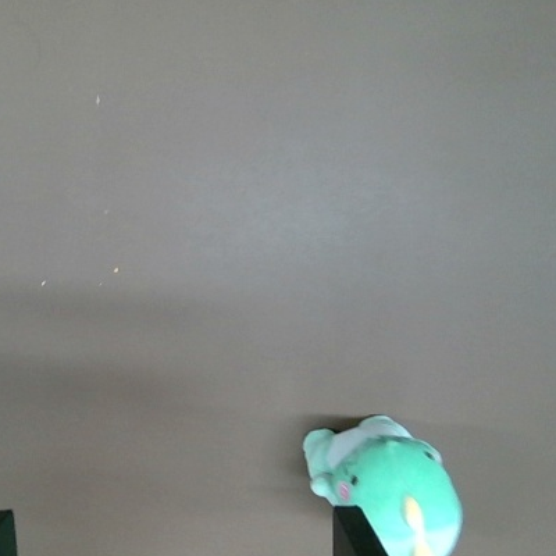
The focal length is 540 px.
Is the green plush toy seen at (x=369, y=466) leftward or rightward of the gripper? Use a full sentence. To line up with the green plush toy seen at (x=369, y=466), the gripper must shift right.
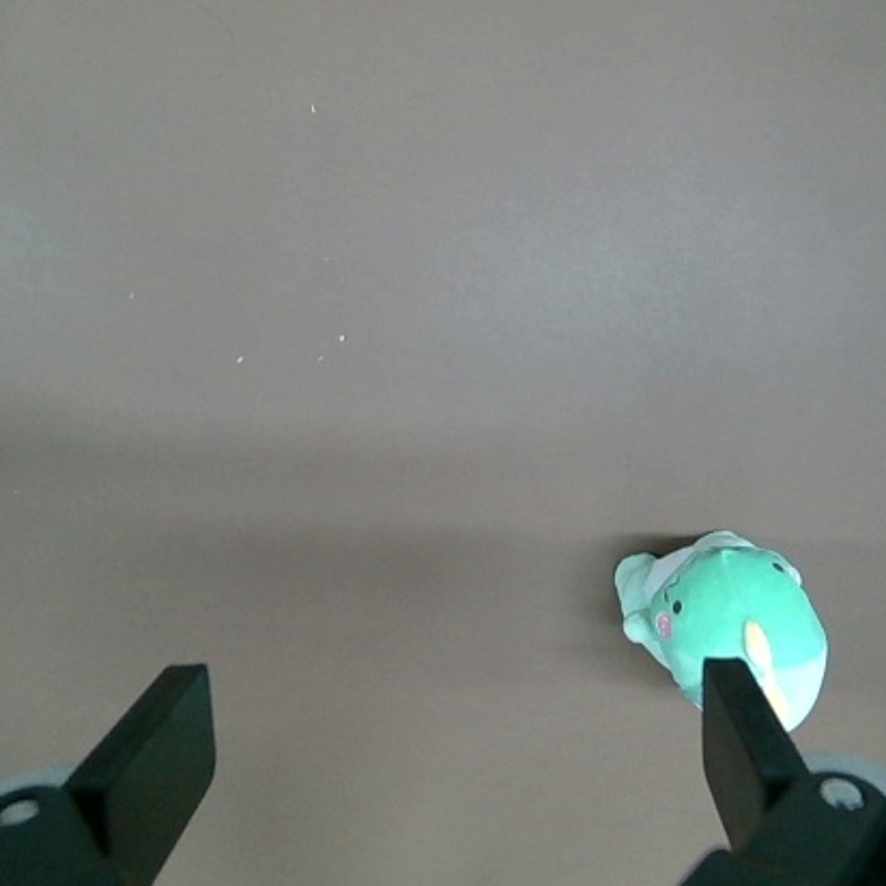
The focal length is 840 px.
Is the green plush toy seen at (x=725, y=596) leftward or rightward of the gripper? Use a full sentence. To line up with the green plush toy seen at (x=725, y=596), the gripper must shift right.
